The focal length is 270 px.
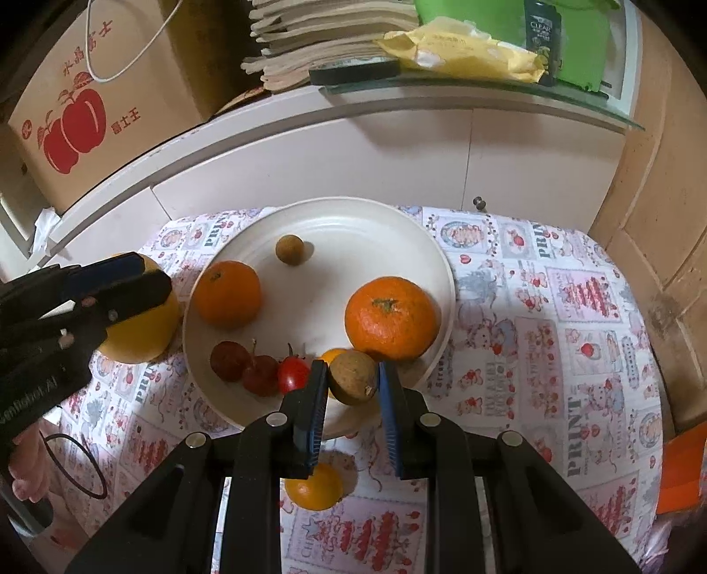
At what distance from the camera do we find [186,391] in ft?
0.556

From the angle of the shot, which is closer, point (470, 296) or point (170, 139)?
point (470, 296)

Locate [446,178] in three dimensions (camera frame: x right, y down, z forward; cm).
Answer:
(13.3, -17.1, 34.4)

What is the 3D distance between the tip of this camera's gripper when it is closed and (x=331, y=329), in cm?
5.7

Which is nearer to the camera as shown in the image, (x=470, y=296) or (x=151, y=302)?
(x=151, y=302)

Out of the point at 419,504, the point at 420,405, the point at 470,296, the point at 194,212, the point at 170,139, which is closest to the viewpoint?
the point at 420,405

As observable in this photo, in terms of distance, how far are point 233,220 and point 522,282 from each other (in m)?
0.287

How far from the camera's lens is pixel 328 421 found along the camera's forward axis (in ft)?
0.462

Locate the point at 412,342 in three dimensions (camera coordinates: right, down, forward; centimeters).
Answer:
(3.1, 2.3, 13.7)

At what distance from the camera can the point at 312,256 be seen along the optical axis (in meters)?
0.220

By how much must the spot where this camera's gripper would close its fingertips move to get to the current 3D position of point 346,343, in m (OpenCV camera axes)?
(-0.005, -0.007, 0.045)

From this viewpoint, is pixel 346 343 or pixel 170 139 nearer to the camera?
pixel 346 343

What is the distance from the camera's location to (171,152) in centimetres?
23.4

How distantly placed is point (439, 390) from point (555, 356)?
8.7 cm

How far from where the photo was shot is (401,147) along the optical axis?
29.9 cm

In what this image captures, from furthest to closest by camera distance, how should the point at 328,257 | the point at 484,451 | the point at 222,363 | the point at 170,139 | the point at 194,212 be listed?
the point at 194,212 → the point at 170,139 → the point at 328,257 → the point at 222,363 → the point at 484,451

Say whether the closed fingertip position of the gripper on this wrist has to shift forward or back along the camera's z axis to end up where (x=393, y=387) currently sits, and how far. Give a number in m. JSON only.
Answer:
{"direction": "back", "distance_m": 0.032}

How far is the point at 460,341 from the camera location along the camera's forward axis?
16.3cm

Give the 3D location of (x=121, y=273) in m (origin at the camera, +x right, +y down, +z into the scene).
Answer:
(-0.142, -0.015, 0.121)

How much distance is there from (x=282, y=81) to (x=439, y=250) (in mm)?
276

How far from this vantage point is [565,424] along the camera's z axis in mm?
117

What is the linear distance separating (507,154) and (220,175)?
0.400m

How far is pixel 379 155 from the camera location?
304mm

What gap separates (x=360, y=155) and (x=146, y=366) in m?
0.326

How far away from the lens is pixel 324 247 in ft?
0.729

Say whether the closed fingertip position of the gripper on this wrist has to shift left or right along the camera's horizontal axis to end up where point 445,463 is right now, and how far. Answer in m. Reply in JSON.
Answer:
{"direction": "right", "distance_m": 0.023}

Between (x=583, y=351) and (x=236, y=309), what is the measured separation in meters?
0.248
